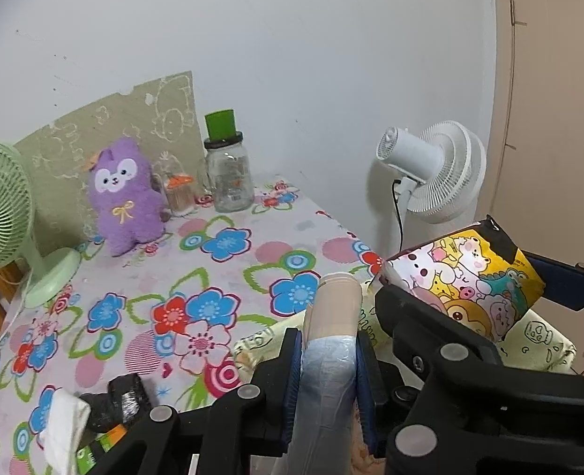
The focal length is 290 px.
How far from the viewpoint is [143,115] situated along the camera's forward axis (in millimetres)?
504

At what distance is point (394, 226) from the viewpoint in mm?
977

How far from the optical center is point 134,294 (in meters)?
0.374

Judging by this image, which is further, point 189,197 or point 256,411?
point 189,197

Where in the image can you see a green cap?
(220, 125)

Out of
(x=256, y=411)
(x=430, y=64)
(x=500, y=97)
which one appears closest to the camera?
(x=256, y=411)

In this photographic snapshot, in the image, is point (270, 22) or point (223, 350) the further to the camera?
point (270, 22)

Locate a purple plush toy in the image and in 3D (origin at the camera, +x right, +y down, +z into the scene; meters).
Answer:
[125,198], at (-0.300, -0.075, 0.454)

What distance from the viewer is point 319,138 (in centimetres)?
70.1

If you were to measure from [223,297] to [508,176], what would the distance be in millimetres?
1115

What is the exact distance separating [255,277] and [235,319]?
7.2 centimetres

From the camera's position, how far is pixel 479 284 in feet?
0.311

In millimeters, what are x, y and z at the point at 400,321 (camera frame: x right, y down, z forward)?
(34, 26, 84)

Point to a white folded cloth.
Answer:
[64, 427]

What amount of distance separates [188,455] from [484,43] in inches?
49.80

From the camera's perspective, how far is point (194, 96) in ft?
1.752

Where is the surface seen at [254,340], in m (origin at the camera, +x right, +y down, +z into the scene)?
(-0.024, 0.064, 0.171)

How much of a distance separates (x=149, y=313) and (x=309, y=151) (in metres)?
0.535

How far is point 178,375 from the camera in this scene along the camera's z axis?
0.847 ft

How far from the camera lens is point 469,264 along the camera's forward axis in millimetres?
102
